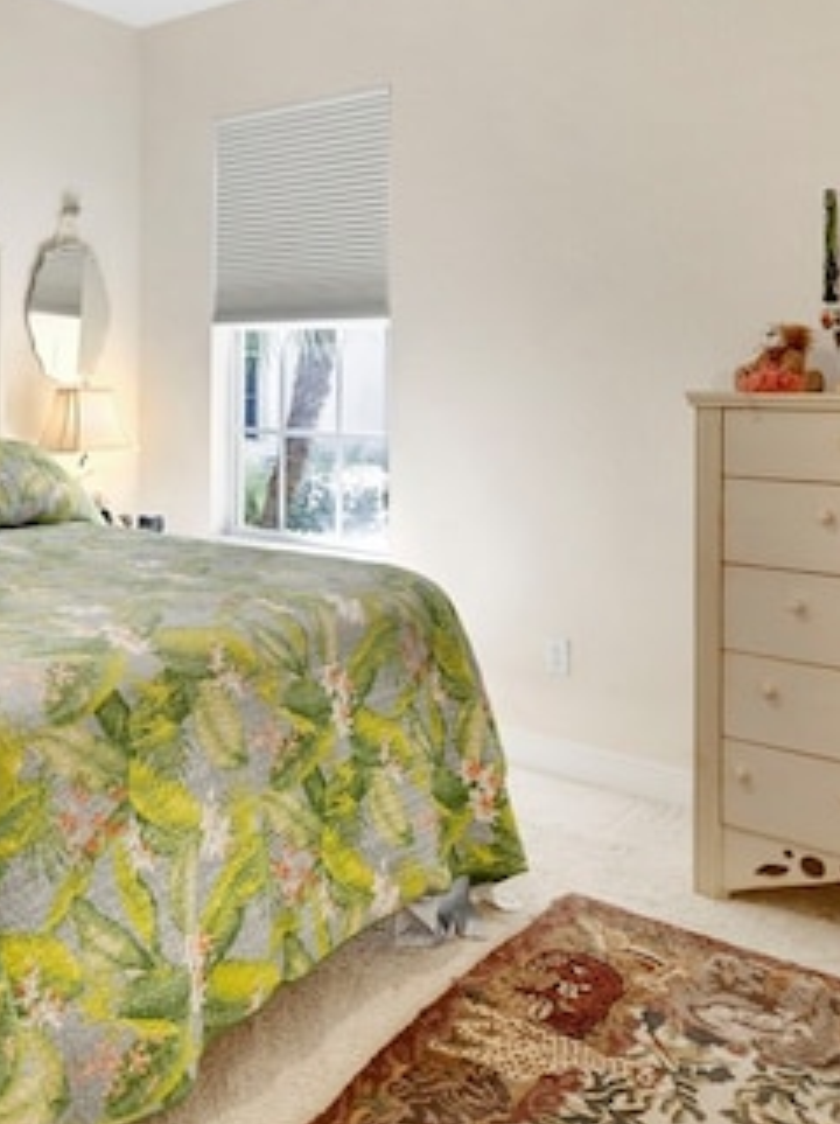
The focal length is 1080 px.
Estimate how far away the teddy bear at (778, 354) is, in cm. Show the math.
Edge pixels: (733, 379), (823, 379)
True size ≈ 22.4 cm
Size in pixels = 823 - 733 = 90 px
Distance from the camera = focal length × true size / size in pixels = 1080 × 22.4 / 90 = 268.8 cm
